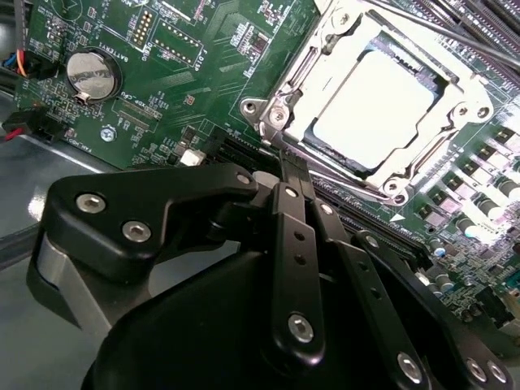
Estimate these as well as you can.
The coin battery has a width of 23 mm.
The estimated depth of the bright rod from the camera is 165 mm.
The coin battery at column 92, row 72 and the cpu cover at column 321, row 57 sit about 97 mm from each other.
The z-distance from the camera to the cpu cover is 132 mm.
